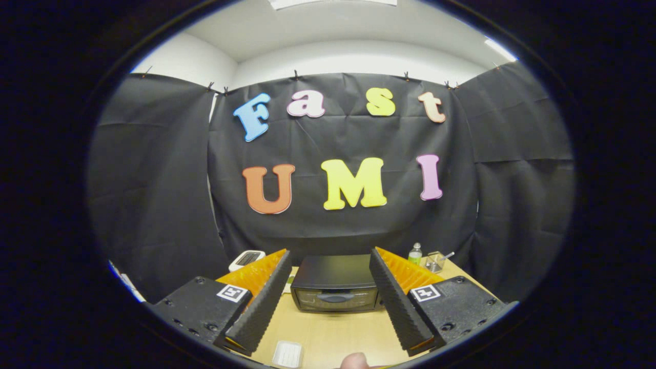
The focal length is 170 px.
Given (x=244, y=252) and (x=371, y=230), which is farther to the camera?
(x=371, y=230)

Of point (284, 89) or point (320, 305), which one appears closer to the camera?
point (320, 305)

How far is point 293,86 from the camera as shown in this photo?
0.916m

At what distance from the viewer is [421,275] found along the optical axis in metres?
0.084

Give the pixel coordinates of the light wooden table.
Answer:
[333,333]

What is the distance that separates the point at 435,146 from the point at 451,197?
39.4cm

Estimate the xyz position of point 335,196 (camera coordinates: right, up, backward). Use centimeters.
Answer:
(1.8, -6.2, -90.9)

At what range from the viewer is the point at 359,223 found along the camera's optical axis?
35.13 inches

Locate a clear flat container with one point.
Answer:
(288, 353)

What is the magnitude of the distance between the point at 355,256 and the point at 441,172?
0.790 meters

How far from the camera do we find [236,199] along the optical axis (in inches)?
34.63

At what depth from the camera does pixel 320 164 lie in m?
0.916

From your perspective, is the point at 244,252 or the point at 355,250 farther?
the point at 355,250

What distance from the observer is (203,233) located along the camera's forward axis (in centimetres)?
70.2

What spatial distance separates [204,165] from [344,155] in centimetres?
88.1

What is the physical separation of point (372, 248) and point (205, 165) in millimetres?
1182

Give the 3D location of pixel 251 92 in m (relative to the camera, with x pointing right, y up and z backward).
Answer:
(-0.599, 0.796, -0.908)

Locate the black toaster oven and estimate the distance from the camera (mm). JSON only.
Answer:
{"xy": [335, 282], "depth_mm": 416}

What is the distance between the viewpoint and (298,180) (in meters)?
0.909

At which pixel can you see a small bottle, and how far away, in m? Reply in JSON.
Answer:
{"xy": [415, 253], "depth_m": 0.592}

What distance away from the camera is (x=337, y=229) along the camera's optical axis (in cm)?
88.9

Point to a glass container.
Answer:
(434, 262)
